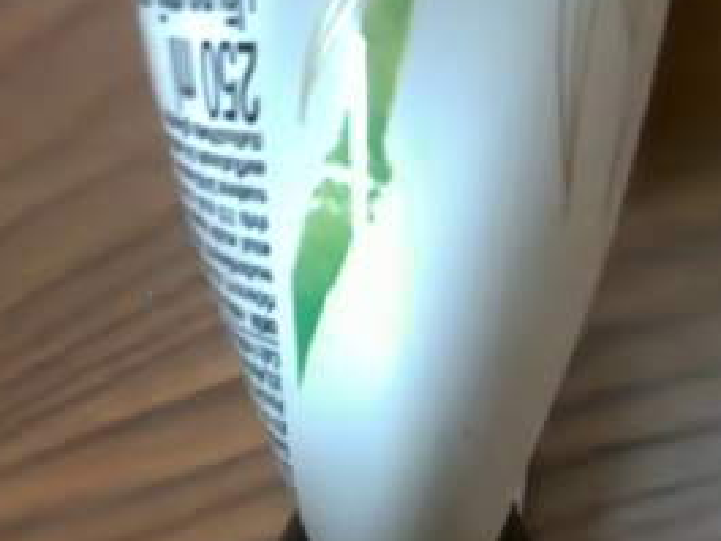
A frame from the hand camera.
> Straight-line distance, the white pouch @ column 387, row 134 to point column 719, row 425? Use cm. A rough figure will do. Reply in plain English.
Straight line: 9cm.
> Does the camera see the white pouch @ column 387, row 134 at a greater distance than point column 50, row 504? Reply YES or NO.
NO
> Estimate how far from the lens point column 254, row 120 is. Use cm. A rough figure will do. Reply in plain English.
Roughly 6cm from the viewpoint.
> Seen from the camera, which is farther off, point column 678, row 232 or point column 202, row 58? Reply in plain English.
Point column 678, row 232 is the more distant one.
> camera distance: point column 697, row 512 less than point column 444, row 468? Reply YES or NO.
NO
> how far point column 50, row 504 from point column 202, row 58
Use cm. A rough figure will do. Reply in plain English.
Approximately 12cm.
